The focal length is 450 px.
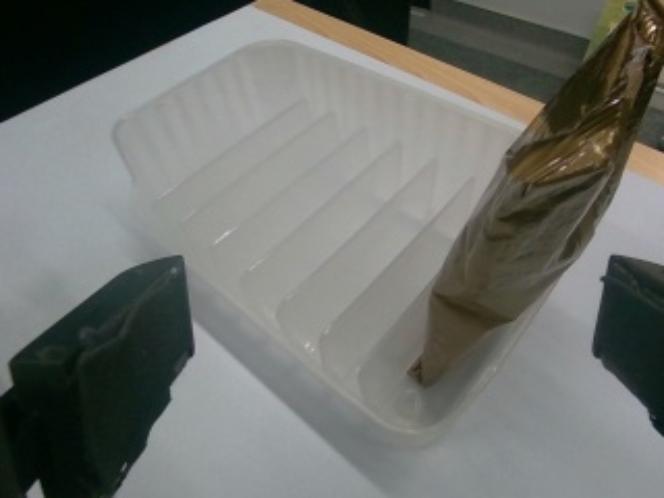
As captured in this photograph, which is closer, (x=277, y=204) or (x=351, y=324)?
(x=351, y=324)

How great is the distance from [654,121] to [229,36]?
133.8 cm

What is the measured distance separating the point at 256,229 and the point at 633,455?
0.728 ft

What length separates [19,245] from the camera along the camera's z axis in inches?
13.15

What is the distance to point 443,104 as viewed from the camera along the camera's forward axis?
24.3cm

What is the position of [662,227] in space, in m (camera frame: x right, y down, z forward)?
(0.218, -0.014, 0.284)

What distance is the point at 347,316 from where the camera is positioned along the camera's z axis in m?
0.20

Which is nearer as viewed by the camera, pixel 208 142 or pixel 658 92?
pixel 208 142

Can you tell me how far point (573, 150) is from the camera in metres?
0.09

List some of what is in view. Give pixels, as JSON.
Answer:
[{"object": "clear ribbed tray", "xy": [229, 135]}]

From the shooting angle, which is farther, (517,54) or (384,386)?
(517,54)

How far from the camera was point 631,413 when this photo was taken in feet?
0.71

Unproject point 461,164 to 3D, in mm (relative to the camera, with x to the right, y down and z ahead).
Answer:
(74, -48, 254)

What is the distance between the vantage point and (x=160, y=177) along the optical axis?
0.29 metres

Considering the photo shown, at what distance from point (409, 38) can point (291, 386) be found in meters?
1.74

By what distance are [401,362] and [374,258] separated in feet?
0.21

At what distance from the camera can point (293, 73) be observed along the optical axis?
0.31 metres

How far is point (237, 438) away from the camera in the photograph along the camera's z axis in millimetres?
235
